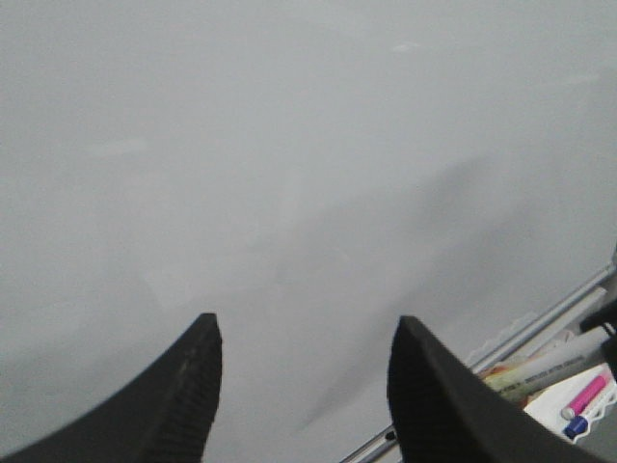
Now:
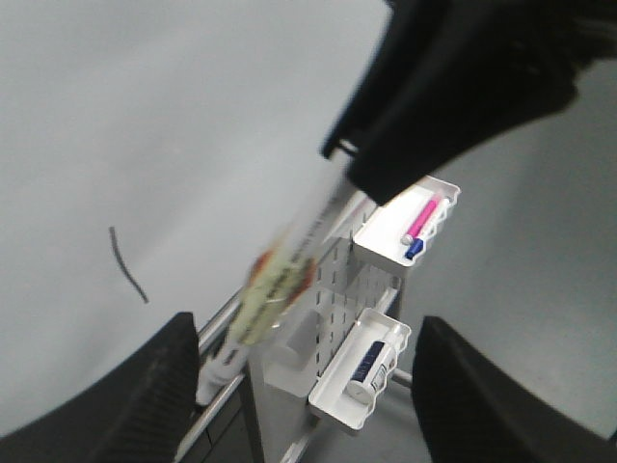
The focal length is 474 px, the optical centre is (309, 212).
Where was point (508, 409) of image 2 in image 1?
on the gripper
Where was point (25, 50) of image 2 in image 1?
[341, 205]
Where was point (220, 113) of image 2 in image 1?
[434, 259]
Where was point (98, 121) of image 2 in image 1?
[361, 255]
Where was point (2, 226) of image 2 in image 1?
[286, 320]
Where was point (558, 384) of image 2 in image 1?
out of view
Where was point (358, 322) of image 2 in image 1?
out of view
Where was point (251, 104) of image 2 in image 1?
[457, 254]
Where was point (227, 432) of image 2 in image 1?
out of view
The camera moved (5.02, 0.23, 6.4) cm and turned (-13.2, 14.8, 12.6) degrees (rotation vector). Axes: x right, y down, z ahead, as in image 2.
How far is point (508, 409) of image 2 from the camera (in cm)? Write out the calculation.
Match in image 1: it moves with the camera, so can't triangulate
Estimated depth: about 7.5 cm
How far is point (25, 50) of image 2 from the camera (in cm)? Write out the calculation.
Match in image 1: (341, 205)
Lens distortion: small
Without the rotation = (341, 205) rotated by (13.2, -14.8, -12.6) degrees = (202, 99)
Disparity in x = 202 - 25 = 177 px
Pixels from centre = 202 - 309 = -107 px
Depth = (focal length * move right - pixels from centre * move ahead) / disparity = (474 * 5.02 - (-107) * 6.4) / 177 = (2379.48 - (-684.8)) / 177 = 3064.28 / 177 = 17.3 cm
